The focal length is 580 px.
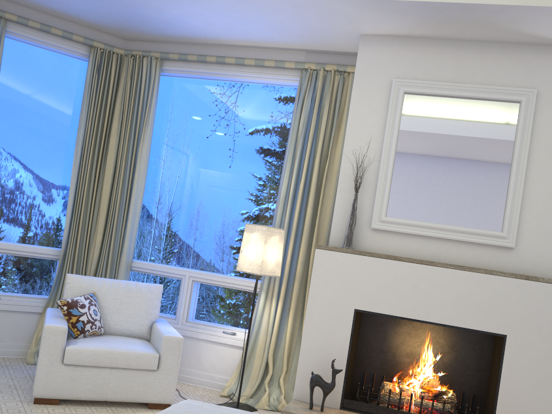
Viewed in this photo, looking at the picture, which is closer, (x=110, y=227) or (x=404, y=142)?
(x=404, y=142)

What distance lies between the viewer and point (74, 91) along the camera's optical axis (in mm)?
4472

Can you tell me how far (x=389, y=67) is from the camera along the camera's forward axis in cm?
367

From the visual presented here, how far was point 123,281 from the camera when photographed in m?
3.87

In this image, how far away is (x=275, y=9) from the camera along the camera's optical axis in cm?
357

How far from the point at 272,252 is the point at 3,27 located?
244 centimetres

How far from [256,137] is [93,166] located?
1268 millimetres

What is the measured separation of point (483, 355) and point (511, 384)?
1.57 feet

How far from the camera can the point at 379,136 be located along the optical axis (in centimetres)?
364

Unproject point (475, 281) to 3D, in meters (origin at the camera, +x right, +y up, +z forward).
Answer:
(1.15, -0.43, 3.30)

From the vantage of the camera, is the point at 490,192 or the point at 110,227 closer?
the point at 490,192

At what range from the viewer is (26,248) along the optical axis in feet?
13.9

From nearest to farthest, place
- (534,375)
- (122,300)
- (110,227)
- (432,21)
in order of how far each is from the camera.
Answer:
1. (534,375)
2. (432,21)
3. (122,300)
4. (110,227)

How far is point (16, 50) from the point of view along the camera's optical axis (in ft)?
14.0

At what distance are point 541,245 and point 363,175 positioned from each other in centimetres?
111

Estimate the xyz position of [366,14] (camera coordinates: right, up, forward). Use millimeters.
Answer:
(530, 1123, 3430)

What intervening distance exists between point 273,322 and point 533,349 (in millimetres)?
1653

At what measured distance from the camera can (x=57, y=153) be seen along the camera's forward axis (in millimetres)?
4414

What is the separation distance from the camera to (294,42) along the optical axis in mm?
4073

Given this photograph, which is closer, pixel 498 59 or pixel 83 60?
pixel 498 59

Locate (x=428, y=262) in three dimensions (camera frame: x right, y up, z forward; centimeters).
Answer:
(90, -33, 338)

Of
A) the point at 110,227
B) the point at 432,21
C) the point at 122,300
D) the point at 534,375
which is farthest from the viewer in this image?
the point at 110,227

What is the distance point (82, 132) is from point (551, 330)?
345 cm
